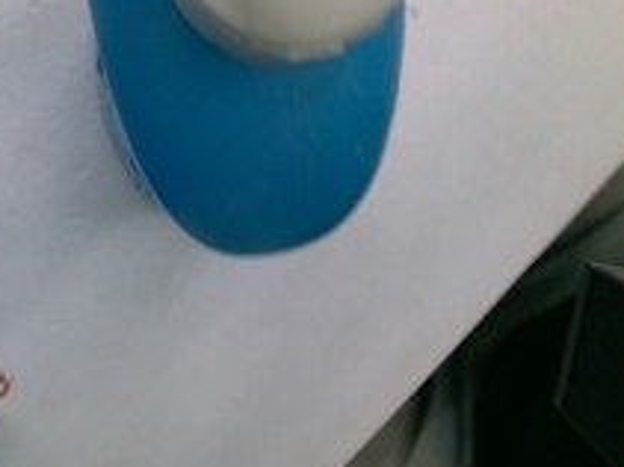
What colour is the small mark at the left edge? Red
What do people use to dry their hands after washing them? A towel
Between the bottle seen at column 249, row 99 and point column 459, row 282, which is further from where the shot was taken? point column 459, row 282
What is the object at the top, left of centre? It looks like a blue plastic bottle with a pale cap, partly out of view.
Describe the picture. A blue bottle-like container with a pale cap sits on a whitish surface, with dark shapes beyond its edge at the lower right.
